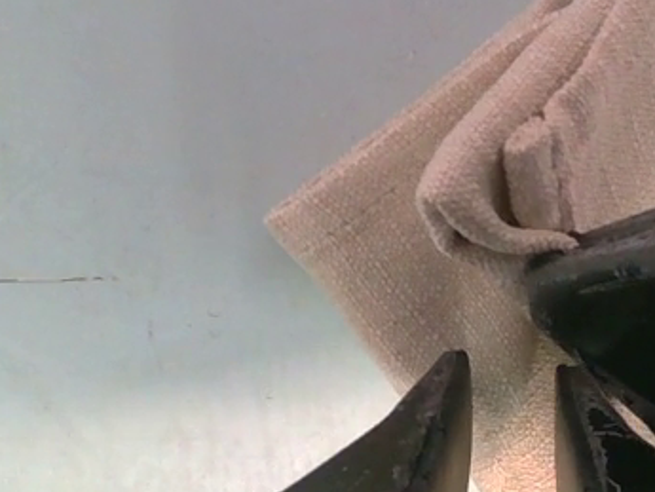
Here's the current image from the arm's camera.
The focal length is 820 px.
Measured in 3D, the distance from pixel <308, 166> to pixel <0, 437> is 7.4 cm.
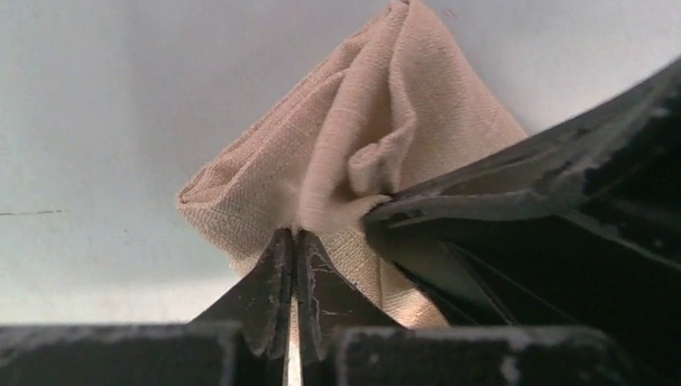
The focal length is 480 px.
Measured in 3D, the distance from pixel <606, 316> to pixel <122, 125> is 12.9 cm.
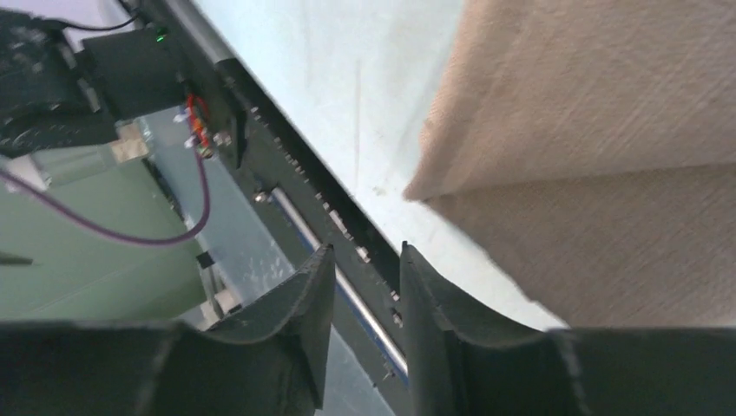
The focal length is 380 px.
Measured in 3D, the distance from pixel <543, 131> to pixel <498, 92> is 1.7 cm.
